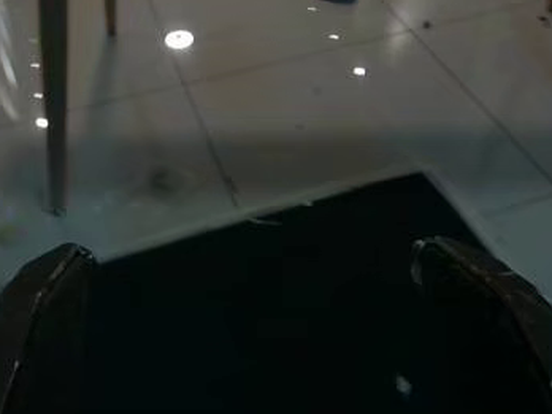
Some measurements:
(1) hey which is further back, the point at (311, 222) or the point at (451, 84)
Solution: the point at (451, 84)
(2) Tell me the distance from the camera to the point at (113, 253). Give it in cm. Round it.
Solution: 107 centimetres
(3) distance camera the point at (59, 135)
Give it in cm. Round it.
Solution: 102 centimetres
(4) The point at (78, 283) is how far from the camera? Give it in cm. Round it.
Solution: 10 centimetres
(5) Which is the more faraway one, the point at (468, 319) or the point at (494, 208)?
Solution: the point at (494, 208)
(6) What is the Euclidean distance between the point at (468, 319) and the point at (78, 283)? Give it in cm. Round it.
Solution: 6 centimetres
